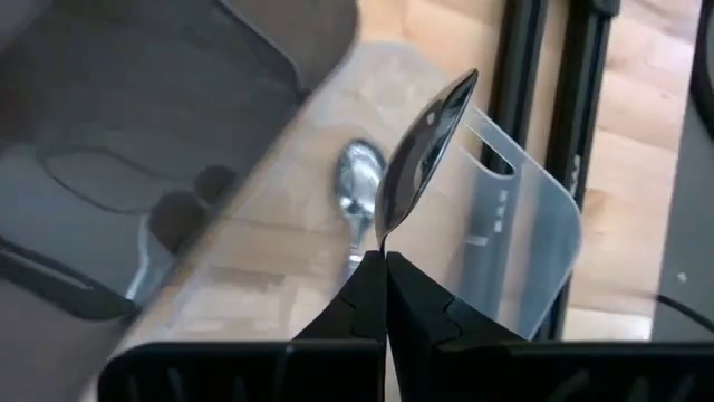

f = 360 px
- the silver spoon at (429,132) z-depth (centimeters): 10.6
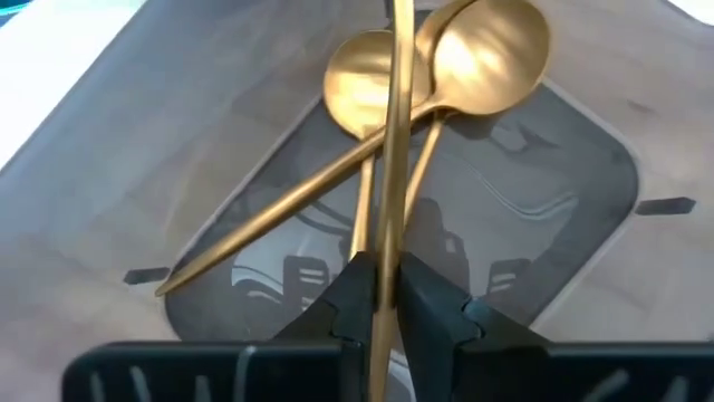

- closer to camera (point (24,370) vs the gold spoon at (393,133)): gold spoon at (393,133)
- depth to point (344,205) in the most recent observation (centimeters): 14.7
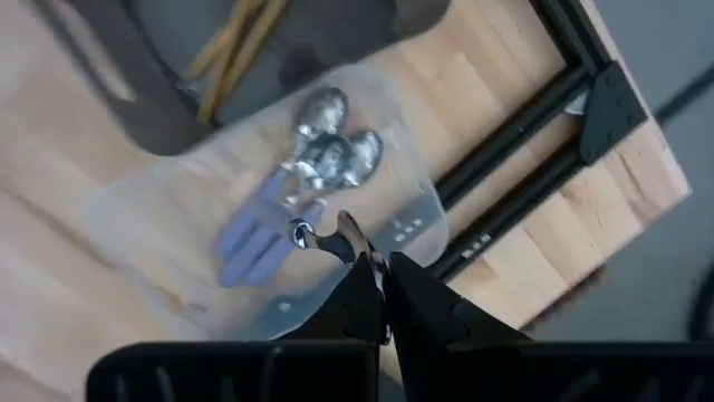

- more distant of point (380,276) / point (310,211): point (310,211)
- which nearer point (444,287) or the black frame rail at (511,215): point (444,287)
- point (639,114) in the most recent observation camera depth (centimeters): 29.4
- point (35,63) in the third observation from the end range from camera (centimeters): 17.5
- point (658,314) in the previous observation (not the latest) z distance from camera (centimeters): 13.1
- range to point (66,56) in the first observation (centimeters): 17.9
